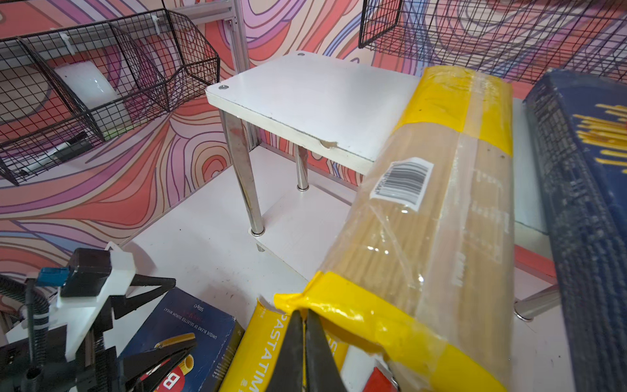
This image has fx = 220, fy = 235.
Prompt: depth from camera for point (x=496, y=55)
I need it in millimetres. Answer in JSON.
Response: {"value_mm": 362}

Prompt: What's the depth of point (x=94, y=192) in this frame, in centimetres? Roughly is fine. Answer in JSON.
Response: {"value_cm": 51}

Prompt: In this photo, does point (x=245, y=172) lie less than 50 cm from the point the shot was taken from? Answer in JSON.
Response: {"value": true}

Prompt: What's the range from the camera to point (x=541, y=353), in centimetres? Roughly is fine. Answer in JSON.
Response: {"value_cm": 38}

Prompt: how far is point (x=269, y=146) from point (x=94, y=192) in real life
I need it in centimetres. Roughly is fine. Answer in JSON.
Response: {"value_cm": 51}

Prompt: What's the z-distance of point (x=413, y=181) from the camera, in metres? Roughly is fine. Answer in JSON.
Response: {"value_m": 0.12}

